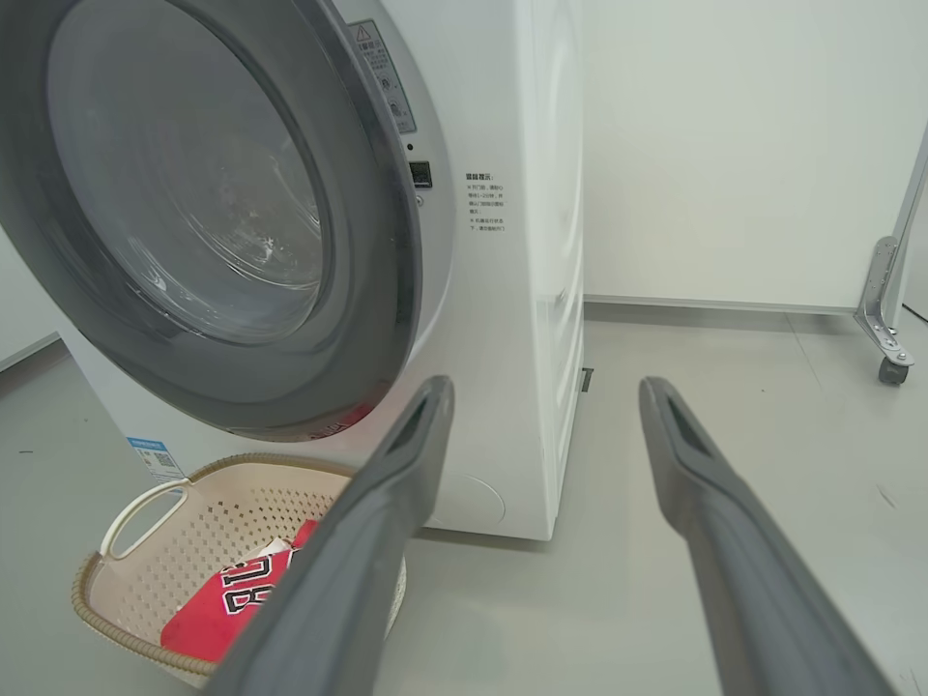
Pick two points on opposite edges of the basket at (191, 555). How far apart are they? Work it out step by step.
Physical span ≈ 23.2 cm
Edge pixels: (126, 648), (264, 454)
Span in the image = √((264 − 126)² + (648 − 454)²) = 238 px
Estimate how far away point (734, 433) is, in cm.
79.4
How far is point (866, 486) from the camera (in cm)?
67.6
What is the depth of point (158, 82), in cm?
39.5
